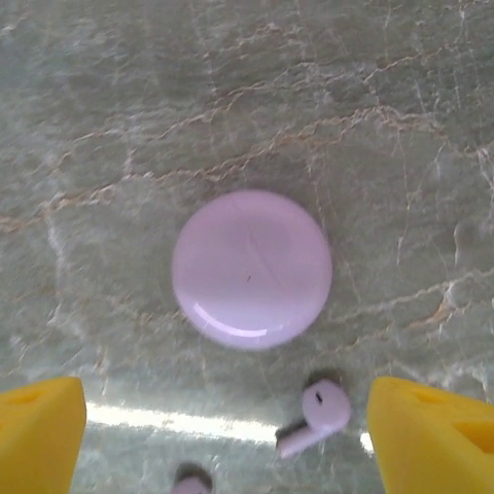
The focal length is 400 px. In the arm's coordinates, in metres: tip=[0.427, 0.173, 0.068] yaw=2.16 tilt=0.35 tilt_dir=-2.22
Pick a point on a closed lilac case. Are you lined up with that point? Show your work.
Closed lilac case: pixel (251, 268)
Going straight down, the gripper lands at: (237, 345)
Offset right in the image: about 0.004 m
Offset up in the image: about 0.025 m
Image right, in the arm's axes = (cos(yaw), sin(yaw)) = (cos(2.16), sin(2.16)) = (-0.556, 0.831)
Image up, in the arm's axes = (-sin(yaw), cos(yaw)) = (-0.831, -0.556)
Move = offset right * image right + offset up * image up = 0.004 * (-0.556, 0.831) + 0.025 * (-0.831, -0.556) = (-0.023, -0.011) m
Goal = tip + move = (0.427, 0.173) + (-0.023, -0.011) = (0.404, 0.162) m
Distance to move = sqrt((-0.023)^2 + (-0.011)^2) = 0.025 m
Lined up (within 0.02 m)? 0.025 >= 0.02, so no
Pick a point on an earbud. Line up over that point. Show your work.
Earbud: pixel (316, 415)
Going straight down, the gripper lands at: (237, 345)
Offset right in the image: about 0.025 m
Offset up in the image: about -0.027 m
Image right, in the arm's axes = (cos(yaw), sin(yaw)) = (cos(2.16), sin(2.16)) = (-0.556, 0.831)
Image up, in the arm's axes = (-sin(yaw), cos(yaw)) = (-0.831, -0.556)
Move = offset right * image right + offset up * image up = 0.025 * (-0.556, 0.831) + (-0.027) * (-0.831, -0.556) = (0.009, 0.036) m
Goal = tip + move = (0.427, 0.173) + (0.009, 0.036) = (0.436, 0.209) m
Distance to move = sqrt(0.009^2 + 0.036^2) = 0.037 m
Lined up before the move (within 0.02 m)? 0.037 >= 0.02, so no
